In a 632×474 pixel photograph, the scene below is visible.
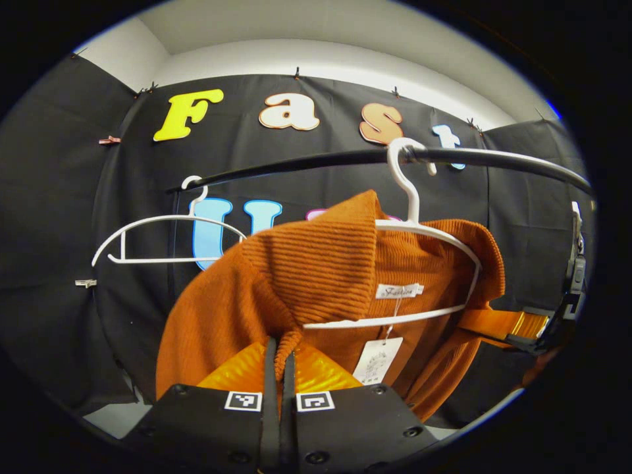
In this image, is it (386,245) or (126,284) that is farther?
(126,284)

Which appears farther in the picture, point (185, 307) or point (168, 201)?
point (168, 201)

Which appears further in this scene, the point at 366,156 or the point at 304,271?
the point at 366,156

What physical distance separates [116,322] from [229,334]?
0.991m

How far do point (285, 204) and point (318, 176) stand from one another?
16.8 cm

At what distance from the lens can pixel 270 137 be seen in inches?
27.77

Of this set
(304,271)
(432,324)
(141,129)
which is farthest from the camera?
(141,129)

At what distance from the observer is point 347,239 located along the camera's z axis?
0.122 meters

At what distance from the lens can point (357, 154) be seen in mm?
203

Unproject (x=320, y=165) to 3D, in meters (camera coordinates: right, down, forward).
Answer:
(0.007, -0.092, 0.228)

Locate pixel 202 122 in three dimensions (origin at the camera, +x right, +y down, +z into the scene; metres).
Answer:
(-0.435, -0.539, 0.645)

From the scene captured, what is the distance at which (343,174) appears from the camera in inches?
28.97

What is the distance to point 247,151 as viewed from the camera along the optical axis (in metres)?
0.688

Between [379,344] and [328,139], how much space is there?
786 mm

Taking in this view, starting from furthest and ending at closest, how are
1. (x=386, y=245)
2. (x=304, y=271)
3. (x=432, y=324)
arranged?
(x=432, y=324) > (x=386, y=245) > (x=304, y=271)

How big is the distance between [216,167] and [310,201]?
373 millimetres

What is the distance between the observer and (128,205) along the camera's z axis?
589mm

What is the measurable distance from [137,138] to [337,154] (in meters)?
0.958

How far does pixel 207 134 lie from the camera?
2.138ft

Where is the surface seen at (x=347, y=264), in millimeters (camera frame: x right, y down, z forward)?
(18, 18, 118)

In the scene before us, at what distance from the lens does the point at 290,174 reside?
70.9 cm

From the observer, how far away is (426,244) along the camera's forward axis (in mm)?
204

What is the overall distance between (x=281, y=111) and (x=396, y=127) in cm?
51.0
